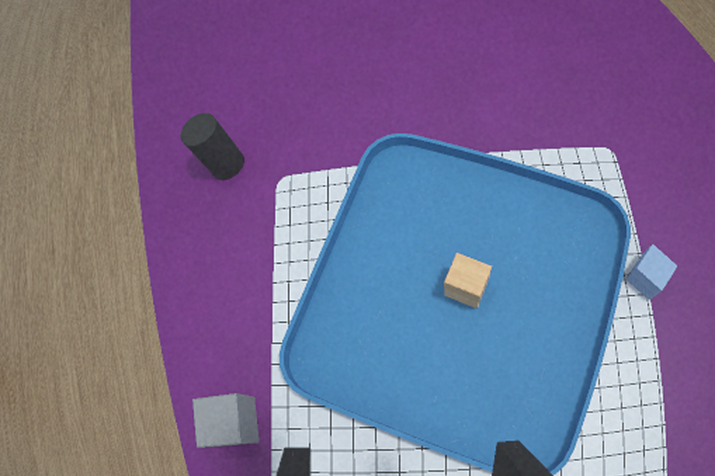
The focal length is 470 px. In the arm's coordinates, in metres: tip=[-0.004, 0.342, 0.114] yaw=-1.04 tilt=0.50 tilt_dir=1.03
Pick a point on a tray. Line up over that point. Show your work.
Tray: pixel (441, 347)
Going straight down, the gripper lands at: (427, 447)
Gap right in the image: about 0.013 m
Gap up in the image: about 0.082 m
Image right, in the arm's axes = (cos(yaw), sin(yaw)) = (cos(-1.04), sin(-1.04)) = (0.506, -0.862)
Image up, in the arm's axes = (-sin(yaw), cos(yaw)) = (0.862, 0.506)
Move = gap right * image right + gap up * image up = 0.013 * (0.506, -0.862) + 0.082 * (0.862, 0.506) = (0.077, 0.030) m
Target = tip + move = (-0.004, 0.342) + (0.077, 0.030) = (0.073, 0.372) m
Length of the move = sqrt(0.077^2 + 0.030^2) = 0.083 m
Lined up to begin with (within 0.02 m)? 0.083 >= 0.02, so no
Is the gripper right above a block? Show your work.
Block: pixel (467, 280)
Going straight down, the gripper lands at: (427, 447)
Gap right in the image: about 0.036 m
Gap up in the image: about 0.126 m
Image right, in the arm's axes = (cos(yaw), sin(yaw)) = (cos(-1.04), sin(-1.04)) = (0.506, -0.862)
Image up, in the arm's axes = (-sin(yaw), cos(yaw)) = (0.862, 0.506)
Move = gap right * image right + gap up * image up = 0.036 * (0.506, -0.862) + 0.126 * (0.862, 0.506) = (0.127, 0.033) m
Target = tip + move = (-0.004, 0.342) + (0.127, 0.033) = (0.123, 0.375) m
Length of the move = sqrt(0.127^2 + 0.033^2) = 0.131 m
Lined up (within 0.02 m)? 0.131 >= 0.02, so no
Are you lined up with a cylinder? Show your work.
Cylinder: pixel (212, 146)
Going straight down, the gripper lands at: (427, 447)
Gap right in the image: about -0.185 m
Gap up in the image: about 0.273 m
Image right, in the arm's axes = (cos(yaw), sin(yaw)) = (cos(-1.04), sin(-1.04)) = (0.506, -0.862)
Image up, in the arm's axes = (-sin(yaw), cos(yaw)) = (0.862, 0.506)
Move = gap right * image right + gap up * image up = -0.185 * (0.506, -0.862) + 0.273 * (0.862, 0.506) = (0.142, 0.298) m
Target = tip + move = (-0.004, 0.342) + (0.142, 0.298) = (0.138, 0.640) m
Length of the move = sqrt(0.142^2 + 0.298^2) = 0.330 m
Lined up (within 0.02 m)? 0.330 >= 0.02, so no
